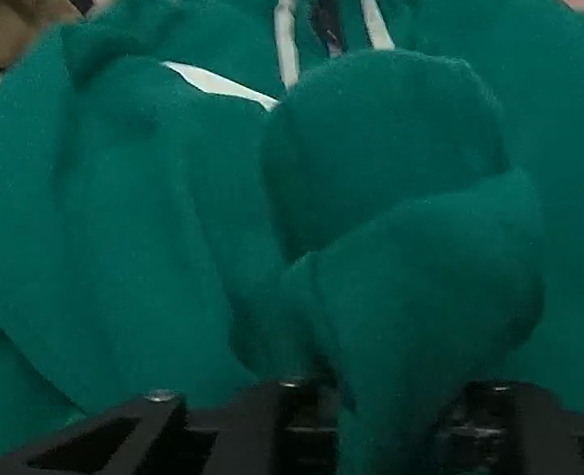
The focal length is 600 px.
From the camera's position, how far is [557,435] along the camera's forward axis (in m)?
0.079

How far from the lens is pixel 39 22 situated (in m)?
0.524

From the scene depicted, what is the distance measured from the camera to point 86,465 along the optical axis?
86mm

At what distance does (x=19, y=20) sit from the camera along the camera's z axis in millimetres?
516

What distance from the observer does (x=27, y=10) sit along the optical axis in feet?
1.699

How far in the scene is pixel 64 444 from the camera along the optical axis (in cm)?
8.6

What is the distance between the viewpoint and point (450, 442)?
0.100m
